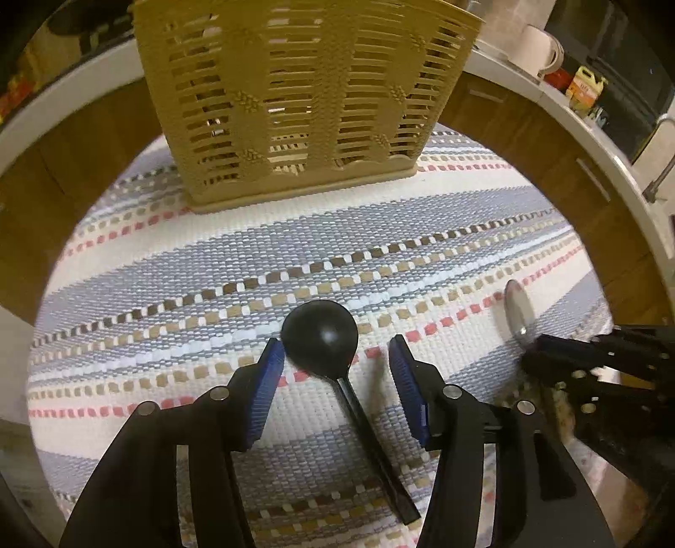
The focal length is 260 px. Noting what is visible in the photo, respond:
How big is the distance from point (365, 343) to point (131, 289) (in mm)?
150

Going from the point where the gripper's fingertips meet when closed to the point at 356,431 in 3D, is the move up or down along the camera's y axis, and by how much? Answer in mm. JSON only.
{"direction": "down", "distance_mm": 43}

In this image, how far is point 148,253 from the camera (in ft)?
0.457

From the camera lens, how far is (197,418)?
0.205 ft

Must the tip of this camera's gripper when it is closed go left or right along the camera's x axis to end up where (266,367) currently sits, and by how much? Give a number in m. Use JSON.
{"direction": "left", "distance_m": 0.028}

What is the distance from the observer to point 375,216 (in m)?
0.176

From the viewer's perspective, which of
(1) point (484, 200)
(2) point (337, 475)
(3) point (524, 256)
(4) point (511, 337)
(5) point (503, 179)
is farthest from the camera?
(5) point (503, 179)

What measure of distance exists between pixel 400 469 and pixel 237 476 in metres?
0.085

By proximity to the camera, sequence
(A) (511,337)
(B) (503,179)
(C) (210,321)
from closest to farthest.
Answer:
1. (C) (210,321)
2. (A) (511,337)
3. (B) (503,179)

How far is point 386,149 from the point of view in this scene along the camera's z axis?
0.164 m

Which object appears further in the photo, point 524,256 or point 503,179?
point 503,179

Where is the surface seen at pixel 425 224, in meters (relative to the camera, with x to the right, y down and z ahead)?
(0.065, -0.040, 0.179)

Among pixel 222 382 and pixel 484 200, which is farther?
pixel 484 200

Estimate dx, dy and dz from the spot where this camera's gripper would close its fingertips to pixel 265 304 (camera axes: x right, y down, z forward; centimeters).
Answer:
(-3.9, -2.1, 0.8)

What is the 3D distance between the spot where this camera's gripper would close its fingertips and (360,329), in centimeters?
1.7

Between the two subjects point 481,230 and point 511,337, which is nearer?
point 511,337

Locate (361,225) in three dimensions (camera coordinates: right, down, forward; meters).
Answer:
(0.016, -0.036, 0.170)

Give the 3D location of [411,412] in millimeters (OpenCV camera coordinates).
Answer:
(26, 46, 79)

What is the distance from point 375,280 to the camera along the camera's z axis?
15.4cm

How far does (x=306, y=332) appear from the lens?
0.128 metres

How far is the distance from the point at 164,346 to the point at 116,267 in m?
0.073

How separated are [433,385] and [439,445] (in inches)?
0.89

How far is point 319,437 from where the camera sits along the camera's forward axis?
11.2 centimetres

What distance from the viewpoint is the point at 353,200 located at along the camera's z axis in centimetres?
17.9

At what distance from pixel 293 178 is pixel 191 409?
14.5cm

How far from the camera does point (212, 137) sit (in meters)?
0.113
